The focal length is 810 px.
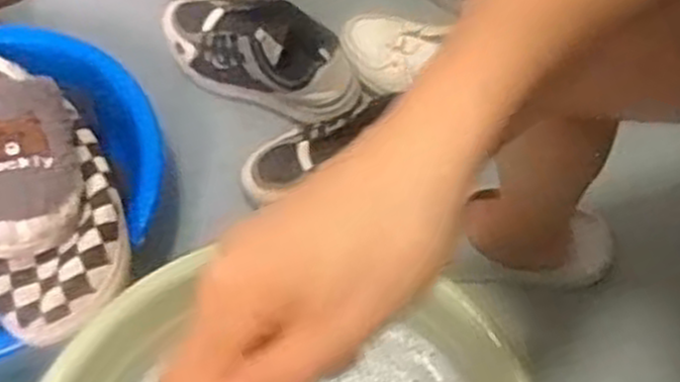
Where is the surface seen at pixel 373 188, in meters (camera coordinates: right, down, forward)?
(0.011, -0.001, 0.266)

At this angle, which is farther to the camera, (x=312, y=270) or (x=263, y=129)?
(x=263, y=129)

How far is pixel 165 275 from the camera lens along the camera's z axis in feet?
2.250

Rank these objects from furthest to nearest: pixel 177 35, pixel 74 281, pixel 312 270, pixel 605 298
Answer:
pixel 177 35
pixel 605 298
pixel 74 281
pixel 312 270

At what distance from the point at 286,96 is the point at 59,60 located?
0.742 feet

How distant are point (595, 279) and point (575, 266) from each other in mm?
24

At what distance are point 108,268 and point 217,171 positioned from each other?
0.715ft

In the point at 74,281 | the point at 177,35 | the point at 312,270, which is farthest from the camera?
the point at 177,35

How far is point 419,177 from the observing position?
266 millimetres

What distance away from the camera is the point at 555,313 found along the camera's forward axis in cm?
79.8

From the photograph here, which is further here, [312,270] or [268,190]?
[268,190]

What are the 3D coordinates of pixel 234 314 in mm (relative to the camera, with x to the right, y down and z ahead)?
(-33, 39, 268)

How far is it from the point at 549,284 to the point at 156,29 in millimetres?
559

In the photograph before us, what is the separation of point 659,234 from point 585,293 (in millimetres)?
98

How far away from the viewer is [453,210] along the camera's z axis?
266mm

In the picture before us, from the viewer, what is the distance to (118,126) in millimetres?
850

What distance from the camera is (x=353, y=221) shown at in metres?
0.264

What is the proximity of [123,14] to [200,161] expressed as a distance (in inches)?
8.89

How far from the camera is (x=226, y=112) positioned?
93.3cm

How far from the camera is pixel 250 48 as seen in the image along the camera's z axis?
860 millimetres

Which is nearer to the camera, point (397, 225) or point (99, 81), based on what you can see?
point (397, 225)

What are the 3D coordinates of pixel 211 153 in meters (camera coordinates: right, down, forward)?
(-0.139, -0.043, 0.924)

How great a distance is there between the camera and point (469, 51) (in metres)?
0.278
